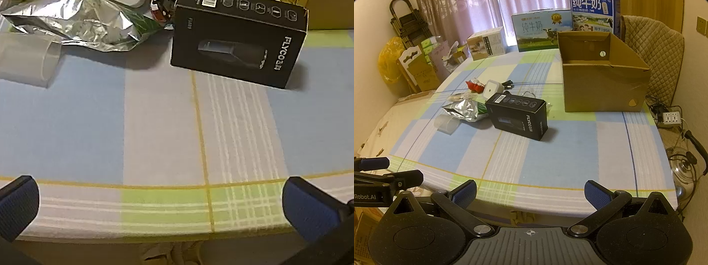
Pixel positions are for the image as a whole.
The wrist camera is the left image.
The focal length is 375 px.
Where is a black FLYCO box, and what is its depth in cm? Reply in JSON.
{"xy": [239, 34], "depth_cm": 34.3}
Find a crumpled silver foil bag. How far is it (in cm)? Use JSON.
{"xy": [82, 20], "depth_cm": 38.4}
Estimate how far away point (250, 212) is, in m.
0.29
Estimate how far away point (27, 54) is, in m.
0.36
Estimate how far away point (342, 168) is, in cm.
31.8
